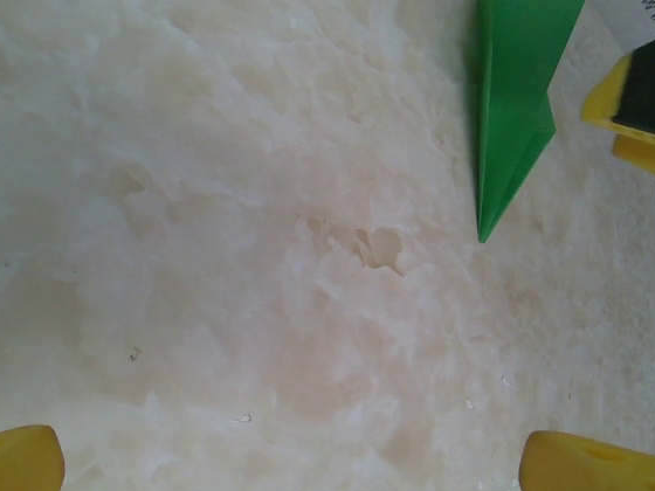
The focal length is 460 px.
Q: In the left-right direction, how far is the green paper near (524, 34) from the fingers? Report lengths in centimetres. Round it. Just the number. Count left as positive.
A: -18
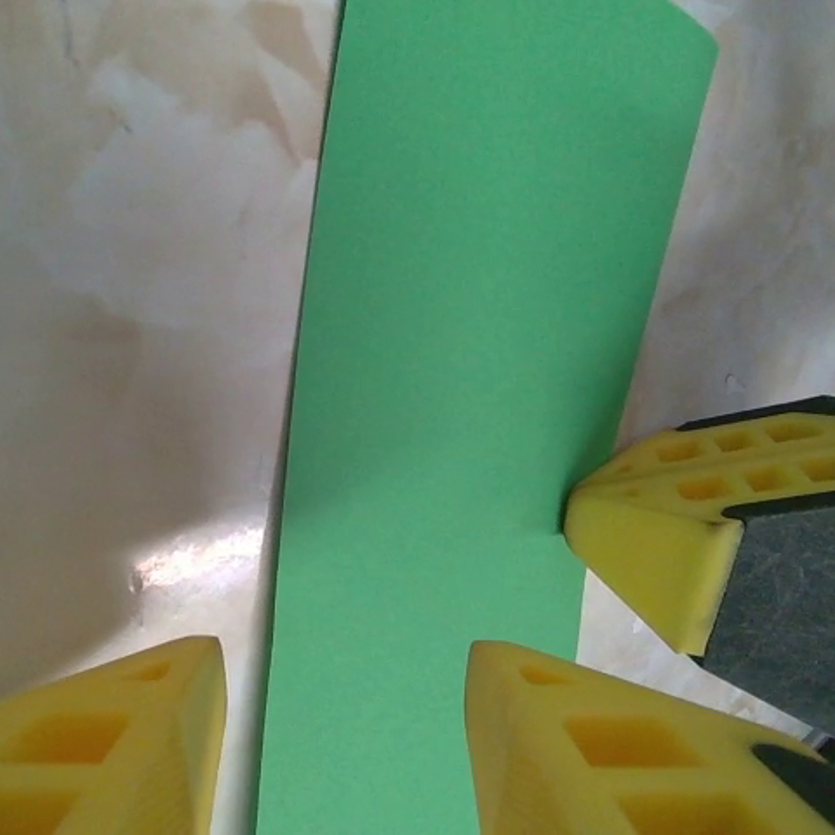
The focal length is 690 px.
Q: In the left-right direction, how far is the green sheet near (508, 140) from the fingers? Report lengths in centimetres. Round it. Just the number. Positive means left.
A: -3
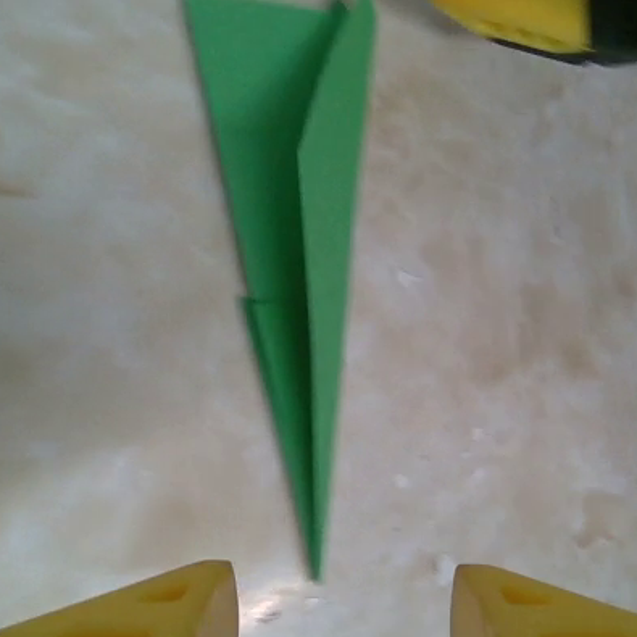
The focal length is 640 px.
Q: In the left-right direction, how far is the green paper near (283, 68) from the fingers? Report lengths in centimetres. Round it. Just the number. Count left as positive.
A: +2
